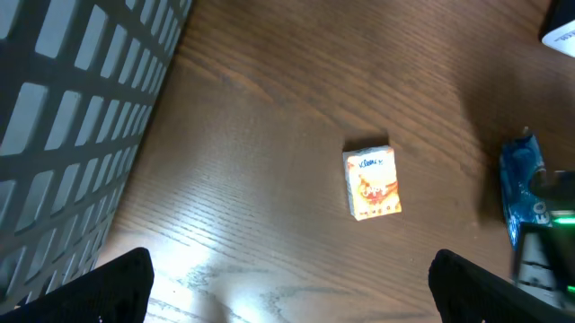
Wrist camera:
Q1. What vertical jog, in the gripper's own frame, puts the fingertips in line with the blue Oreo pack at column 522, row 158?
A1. You'd move 2.7 in down.

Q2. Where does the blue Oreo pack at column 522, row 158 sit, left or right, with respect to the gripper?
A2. Right for the blue Oreo pack at column 522, row 158.

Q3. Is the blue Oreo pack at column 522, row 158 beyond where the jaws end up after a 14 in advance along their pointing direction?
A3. no

